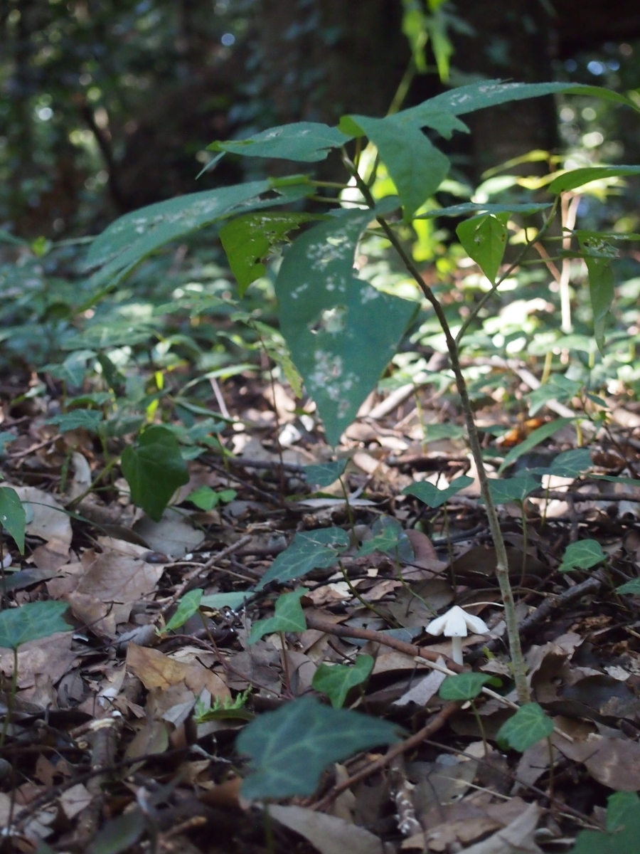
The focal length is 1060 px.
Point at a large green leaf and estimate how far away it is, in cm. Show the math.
Location: (337, 319)
Endpoints: (328, 222), (337, 443)
Apparent span = √((337 - 328)² + (443 - 222)²) = 221 px
Physical span ≈ 10.9 cm
Distance from the camera = focal length · physical span / apparent span = 1060 · 10.9 / 221 = 52.3 cm
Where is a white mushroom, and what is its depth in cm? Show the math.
Location: (456, 628)
Endpoints: (427, 628), (488, 628)
Apparent span = 488 - 427 = 61 px
Physical span ≈ 3.7 cm
Distance from the camera = focal length · physical span / apparent span = 1060 · 3.7 / 61 = 64.3 cm
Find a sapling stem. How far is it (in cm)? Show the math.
Location: (474, 448)
Endpoints: (346, 154), (530, 696)
Apparent span = √((530 - 346)² + (696 - 154)²) = 572 px
Physical span ≈ 33.1 cm
Distance from the camera = focal length · physical span / apparent span = 1060 · 33.1 / 572 = 61.3 cm
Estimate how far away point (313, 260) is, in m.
0.536
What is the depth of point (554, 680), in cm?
66.9
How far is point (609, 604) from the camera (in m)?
0.749
